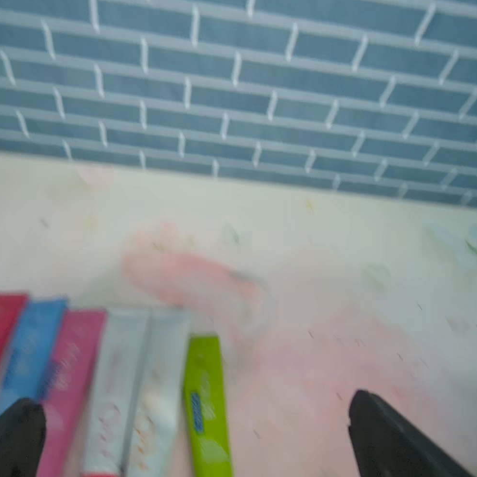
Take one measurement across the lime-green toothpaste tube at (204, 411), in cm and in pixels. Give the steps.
Actual size ≈ 3.4 cm
Opposite edges: (186, 413), (225, 409)
Apparent size = √((225 - 186)² + (413 - 409)²) = 39 px
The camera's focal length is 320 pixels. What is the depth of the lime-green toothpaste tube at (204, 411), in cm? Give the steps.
Depth = focal length × actual size / apparent size = 320 × 3.4 / 39 = 27.9 cm
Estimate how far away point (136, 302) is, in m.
0.361
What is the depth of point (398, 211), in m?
0.534
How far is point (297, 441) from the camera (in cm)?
29.4
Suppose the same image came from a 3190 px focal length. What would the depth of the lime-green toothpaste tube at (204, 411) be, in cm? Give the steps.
Depth = focal length × actual size / apparent size = 3190 × 3.4 / 39 = 278.1 cm
